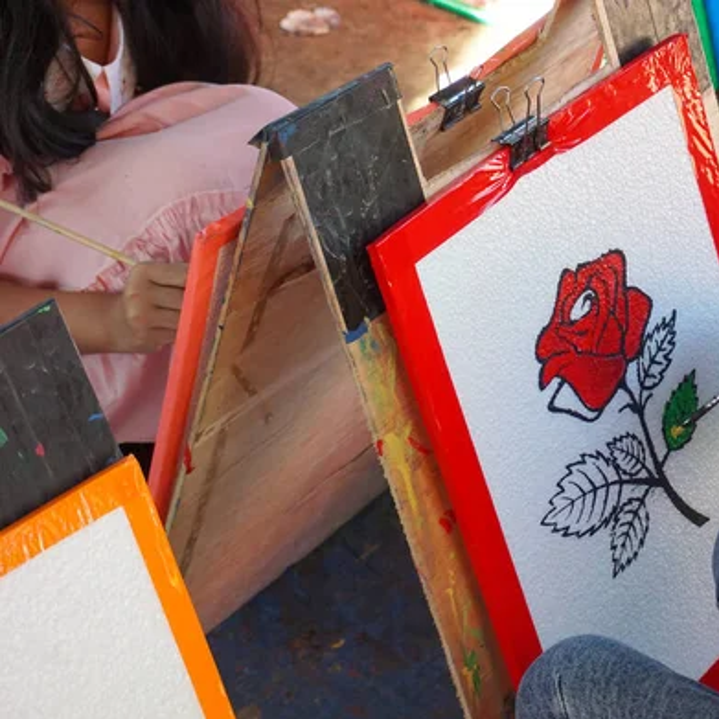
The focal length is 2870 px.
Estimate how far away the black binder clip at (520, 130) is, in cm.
205.4
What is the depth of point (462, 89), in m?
2.04
